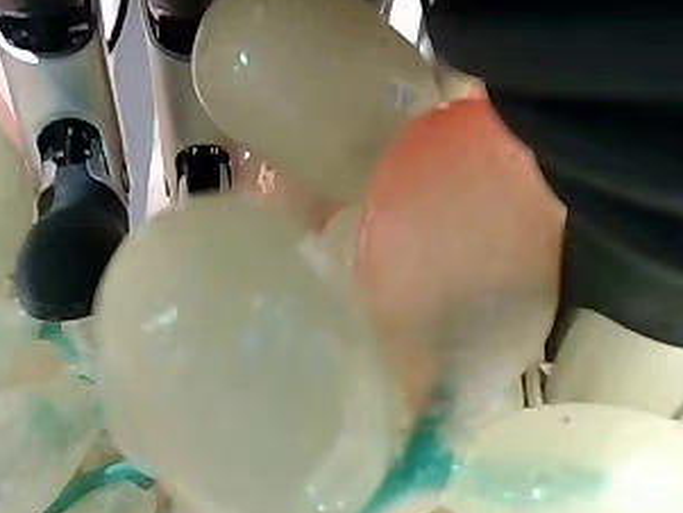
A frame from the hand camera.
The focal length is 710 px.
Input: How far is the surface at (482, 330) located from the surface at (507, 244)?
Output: 1.0 cm
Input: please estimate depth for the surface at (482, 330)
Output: 8.0 cm
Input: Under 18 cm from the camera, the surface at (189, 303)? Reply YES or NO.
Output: YES
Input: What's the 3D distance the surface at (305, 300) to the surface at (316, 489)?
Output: 2.2 cm
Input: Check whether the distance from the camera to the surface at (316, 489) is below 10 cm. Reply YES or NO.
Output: YES
